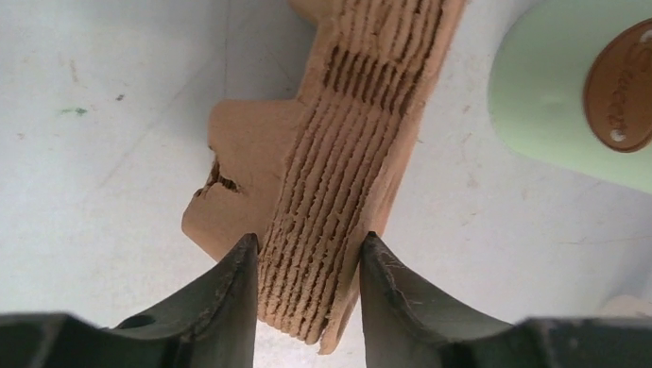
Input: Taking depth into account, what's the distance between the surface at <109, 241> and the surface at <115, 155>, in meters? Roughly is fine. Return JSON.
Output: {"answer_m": 0.05}
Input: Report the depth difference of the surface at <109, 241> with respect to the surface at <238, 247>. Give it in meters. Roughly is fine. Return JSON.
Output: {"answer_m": 0.08}
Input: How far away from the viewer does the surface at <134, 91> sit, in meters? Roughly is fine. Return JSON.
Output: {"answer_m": 0.19}
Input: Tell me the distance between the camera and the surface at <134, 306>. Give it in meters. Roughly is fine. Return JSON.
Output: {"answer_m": 0.22}
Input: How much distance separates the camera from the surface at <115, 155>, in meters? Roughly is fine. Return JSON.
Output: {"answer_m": 0.19}
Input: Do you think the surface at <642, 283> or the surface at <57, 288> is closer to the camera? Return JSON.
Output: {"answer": "surface at <57, 288>"}
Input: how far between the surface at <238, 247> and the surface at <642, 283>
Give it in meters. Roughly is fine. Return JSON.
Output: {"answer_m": 0.43}
